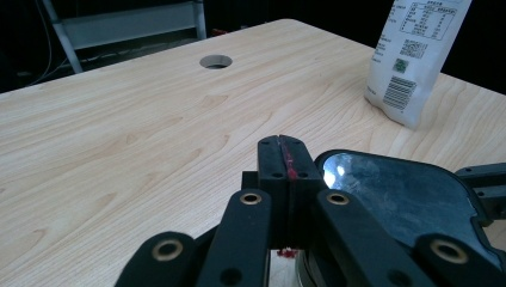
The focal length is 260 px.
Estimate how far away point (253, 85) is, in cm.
34.7
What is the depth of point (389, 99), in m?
0.291
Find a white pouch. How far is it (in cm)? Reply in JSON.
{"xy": [424, 22], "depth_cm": 24.9}
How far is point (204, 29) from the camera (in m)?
1.591
